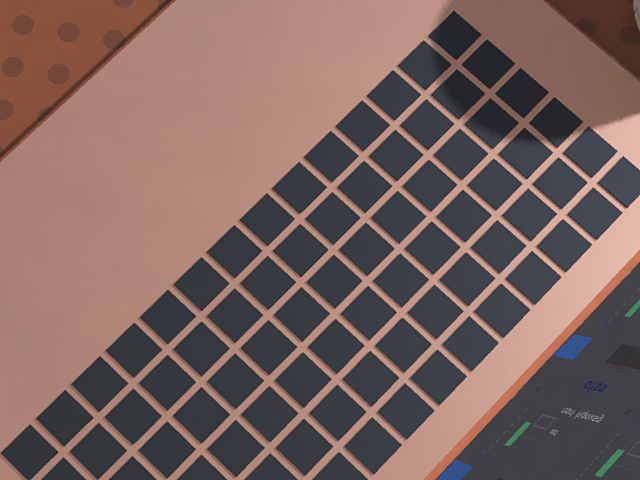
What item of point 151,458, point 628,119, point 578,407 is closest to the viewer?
point 578,407

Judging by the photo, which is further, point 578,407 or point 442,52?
point 442,52

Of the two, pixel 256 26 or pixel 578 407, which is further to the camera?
pixel 256 26

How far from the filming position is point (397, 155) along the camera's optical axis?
677 millimetres

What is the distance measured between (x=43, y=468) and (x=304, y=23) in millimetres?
215

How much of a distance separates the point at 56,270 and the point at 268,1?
0.147 m

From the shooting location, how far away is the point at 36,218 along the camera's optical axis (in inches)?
26.32

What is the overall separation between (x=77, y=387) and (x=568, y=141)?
0.225 m

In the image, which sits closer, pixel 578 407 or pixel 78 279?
pixel 578 407

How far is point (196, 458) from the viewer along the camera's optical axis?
64.0cm

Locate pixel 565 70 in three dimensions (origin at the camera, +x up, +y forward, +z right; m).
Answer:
(0.071, 0.690, 0.104)

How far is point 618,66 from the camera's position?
27.19 inches

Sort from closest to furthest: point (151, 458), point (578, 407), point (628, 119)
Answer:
point (578, 407) → point (151, 458) → point (628, 119)

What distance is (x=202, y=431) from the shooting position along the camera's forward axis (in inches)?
25.27

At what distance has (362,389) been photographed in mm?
647

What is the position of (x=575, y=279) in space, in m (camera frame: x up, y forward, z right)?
(-0.016, 0.663, 0.103)

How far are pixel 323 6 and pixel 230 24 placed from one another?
4.0 cm

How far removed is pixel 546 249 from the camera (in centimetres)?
66.5

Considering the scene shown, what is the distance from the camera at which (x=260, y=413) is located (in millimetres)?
644

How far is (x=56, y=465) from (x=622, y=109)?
274mm

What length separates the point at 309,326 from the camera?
0.655 metres

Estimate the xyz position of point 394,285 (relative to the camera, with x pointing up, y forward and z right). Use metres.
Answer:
(-0.018, 0.660, 0.030)

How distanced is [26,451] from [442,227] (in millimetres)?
189
